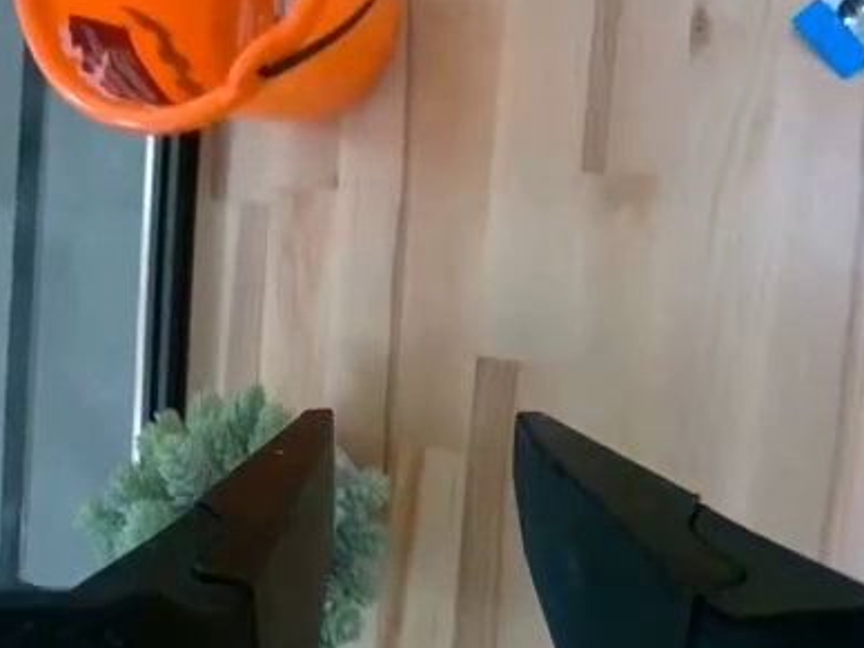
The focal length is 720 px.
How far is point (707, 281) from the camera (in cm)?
33.1
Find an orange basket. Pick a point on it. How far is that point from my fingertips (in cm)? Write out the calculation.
Where the fingertips would meet: at (427, 442), depth: about 11.0 cm
Orange basket: at (199, 10), depth: about 40.2 cm
Ahead = object depth - fingertip depth = 40.2 - 11.0 = 29.2 cm
Right of the fingertips: about -10.0 cm
Down from the fingertips: about -19.0 cm
Total distance = sqrt(ahead^2 + right^2 + down^2) = sqrt(29.2^2 + (-10.0)^2 + (-19.0)^2) = 36.2 cm
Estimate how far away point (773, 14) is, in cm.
31.5
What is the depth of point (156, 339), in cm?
44.5
